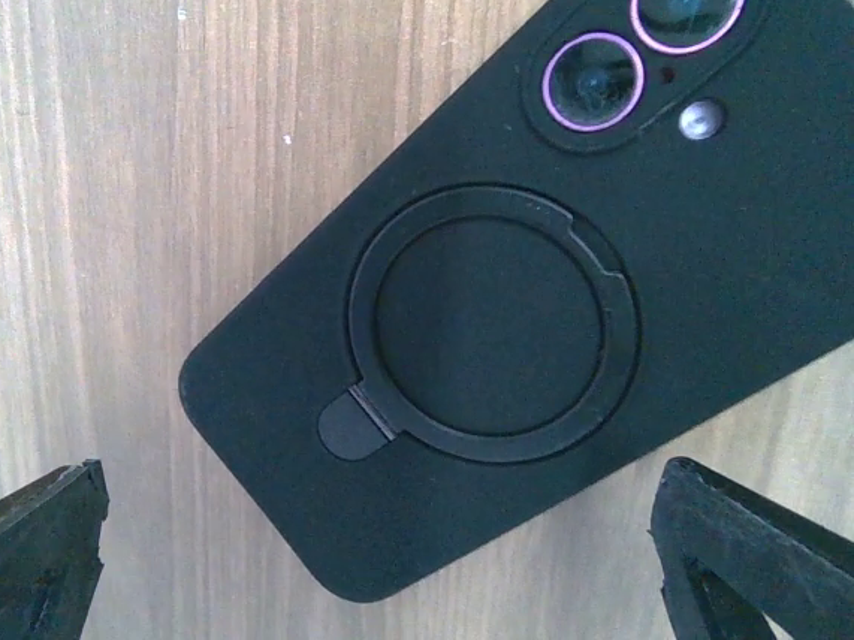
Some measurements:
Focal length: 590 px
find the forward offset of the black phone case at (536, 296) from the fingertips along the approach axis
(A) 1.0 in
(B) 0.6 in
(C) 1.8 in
(A)
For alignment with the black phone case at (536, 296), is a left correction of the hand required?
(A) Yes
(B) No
(B)
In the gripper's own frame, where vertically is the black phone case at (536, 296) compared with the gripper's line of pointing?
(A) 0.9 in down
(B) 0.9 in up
(B)
